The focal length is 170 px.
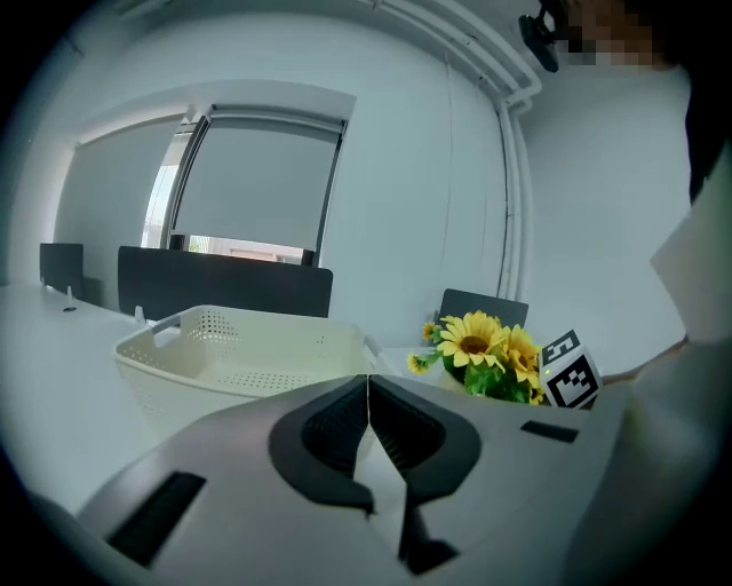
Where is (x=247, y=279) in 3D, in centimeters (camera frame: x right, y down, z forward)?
(-32.8, -3.5, 42.9)

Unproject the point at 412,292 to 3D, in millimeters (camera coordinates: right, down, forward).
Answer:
(200, 1, 718)

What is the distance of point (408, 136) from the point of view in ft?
2.004

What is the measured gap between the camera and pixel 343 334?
395mm

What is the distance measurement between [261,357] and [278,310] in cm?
15.8

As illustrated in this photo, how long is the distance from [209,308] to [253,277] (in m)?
0.157

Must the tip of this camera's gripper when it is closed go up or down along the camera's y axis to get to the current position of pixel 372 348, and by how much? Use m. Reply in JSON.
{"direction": "down", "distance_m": 0.041}

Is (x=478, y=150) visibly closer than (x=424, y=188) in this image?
No

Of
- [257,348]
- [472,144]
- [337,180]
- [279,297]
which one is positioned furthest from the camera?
[472,144]

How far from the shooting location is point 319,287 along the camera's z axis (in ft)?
1.629

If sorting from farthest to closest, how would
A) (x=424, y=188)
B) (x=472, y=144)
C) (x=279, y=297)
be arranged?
1. (x=472, y=144)
2. (x=424, y=188)
3. (x=279, y=297)

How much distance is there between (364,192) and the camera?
23.02 inches

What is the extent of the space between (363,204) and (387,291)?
0.342m

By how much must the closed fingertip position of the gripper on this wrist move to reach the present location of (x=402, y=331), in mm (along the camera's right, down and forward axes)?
(151, 116, 620)

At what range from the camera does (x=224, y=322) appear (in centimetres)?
31.2

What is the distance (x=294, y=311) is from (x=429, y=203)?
27.43 inches

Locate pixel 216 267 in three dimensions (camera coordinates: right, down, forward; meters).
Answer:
(-0.415, -0.070, 0.394)

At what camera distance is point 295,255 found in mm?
803

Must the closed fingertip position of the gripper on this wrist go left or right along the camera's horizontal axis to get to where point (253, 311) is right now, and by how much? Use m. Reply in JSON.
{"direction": "left", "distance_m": 0.248}

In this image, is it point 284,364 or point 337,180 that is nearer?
point 284,364

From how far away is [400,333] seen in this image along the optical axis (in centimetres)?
73.0

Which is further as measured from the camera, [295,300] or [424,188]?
[424,188]

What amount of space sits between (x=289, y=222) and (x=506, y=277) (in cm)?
122.8

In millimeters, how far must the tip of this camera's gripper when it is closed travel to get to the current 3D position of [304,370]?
333

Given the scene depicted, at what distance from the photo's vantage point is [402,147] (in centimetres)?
60.8

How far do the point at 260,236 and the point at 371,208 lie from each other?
47.7 cm

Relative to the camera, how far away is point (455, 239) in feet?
2.507
